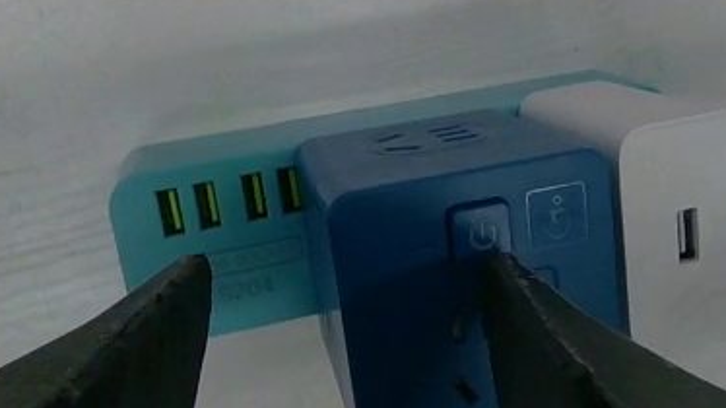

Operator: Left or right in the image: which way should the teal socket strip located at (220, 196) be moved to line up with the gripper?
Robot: right
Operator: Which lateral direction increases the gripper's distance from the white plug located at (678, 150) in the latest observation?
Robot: left
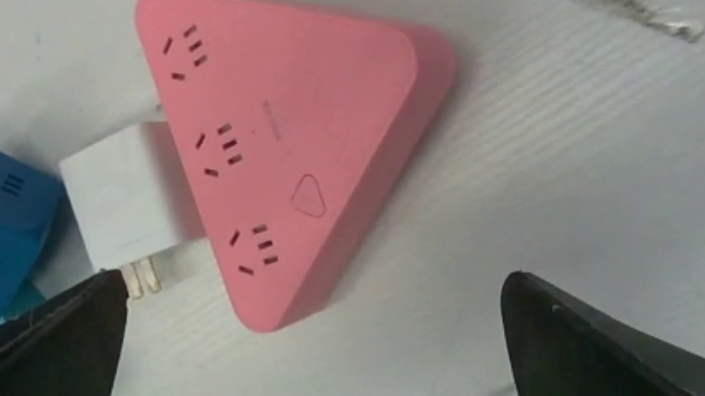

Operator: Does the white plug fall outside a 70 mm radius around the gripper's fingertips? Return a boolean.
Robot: True
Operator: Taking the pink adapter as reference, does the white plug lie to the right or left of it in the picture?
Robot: left
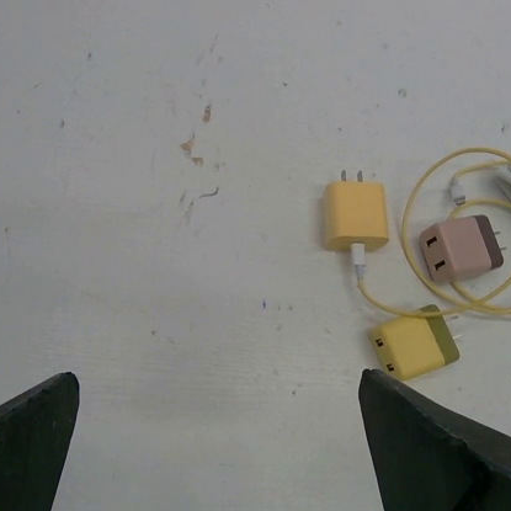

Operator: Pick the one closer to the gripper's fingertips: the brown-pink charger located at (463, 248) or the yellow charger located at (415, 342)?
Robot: yellow charger
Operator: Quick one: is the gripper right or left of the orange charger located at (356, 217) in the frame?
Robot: left
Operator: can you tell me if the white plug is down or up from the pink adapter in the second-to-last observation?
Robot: down
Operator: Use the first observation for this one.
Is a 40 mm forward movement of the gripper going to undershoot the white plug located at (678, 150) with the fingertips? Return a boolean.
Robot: False
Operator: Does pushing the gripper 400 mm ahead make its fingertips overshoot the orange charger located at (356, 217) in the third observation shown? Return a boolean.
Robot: True
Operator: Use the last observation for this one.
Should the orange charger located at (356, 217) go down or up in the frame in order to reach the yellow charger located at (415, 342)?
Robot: down
